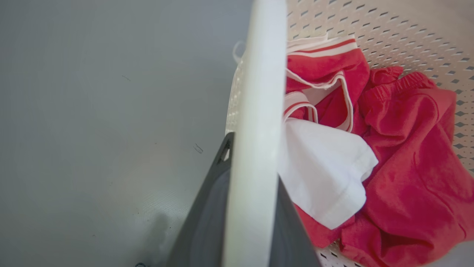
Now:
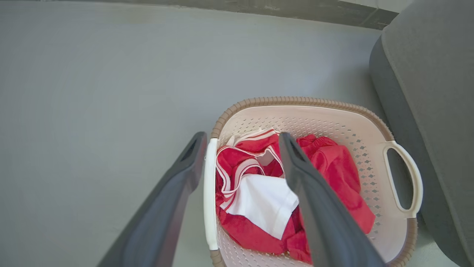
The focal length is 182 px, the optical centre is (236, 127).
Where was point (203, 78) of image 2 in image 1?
out of view
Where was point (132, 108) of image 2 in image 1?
out of view
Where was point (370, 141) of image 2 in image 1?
out of view
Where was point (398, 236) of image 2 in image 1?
out of view
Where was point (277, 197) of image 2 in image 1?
[342, 165]
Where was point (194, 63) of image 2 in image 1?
out of view
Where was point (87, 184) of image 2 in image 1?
out of view
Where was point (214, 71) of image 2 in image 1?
out of view
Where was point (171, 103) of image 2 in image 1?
out of view
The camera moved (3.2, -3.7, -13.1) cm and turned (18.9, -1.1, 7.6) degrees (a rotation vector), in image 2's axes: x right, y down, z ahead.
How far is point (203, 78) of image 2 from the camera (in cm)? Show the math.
Match in image 1: out of view, so can't triangulate
Depth: about 35.1 cm
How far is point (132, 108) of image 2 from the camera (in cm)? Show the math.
Match in image 1: out of view, so can't triangulate
Depth: about 30.2 cm
